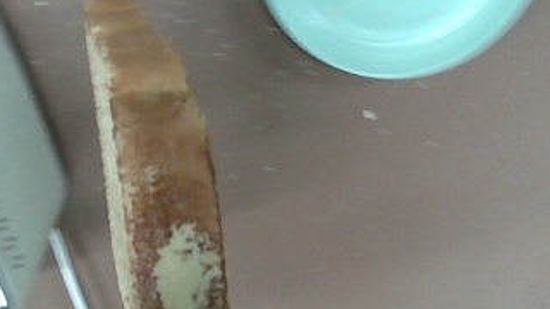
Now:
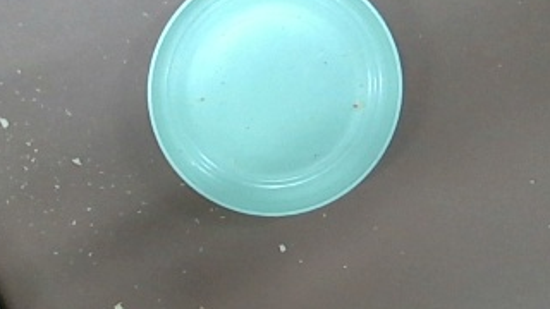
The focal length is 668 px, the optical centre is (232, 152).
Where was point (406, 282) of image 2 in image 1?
[492, 168]
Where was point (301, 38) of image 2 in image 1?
out of view
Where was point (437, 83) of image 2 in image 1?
out of view
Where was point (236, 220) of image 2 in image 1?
[324, 78]
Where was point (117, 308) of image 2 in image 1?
hidden
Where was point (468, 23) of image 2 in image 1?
out of view
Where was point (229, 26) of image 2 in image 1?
out of view
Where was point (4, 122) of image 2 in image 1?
out of view
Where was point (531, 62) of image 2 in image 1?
out of view
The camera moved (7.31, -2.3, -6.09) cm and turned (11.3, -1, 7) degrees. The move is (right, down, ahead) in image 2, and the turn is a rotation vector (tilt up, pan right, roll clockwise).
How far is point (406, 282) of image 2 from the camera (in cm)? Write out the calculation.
In image 1: (492, 168)
Lens distortion: small
With the camera's turn undone = (492, 168) rotated by (-11.3, 1, -7) degrees = (519, 269)
Shift in x = 519 − 406 = 113 px
Pixels from centre = 519 − 232 = 287 px
Depth = (focal length × move right − pixels from centre × move ahead) ÷ shift = (668 × 7.31 − 287 × (-6.09)) ÷ 113 = (4883.08 − (-1747.83)) ÷ 113 = 6630.91 ÷ 113 = 58.7 cm
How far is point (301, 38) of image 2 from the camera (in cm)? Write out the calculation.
In image 1: out of view, so can't triangulate
Depth by eye ≈ 52.3 cm
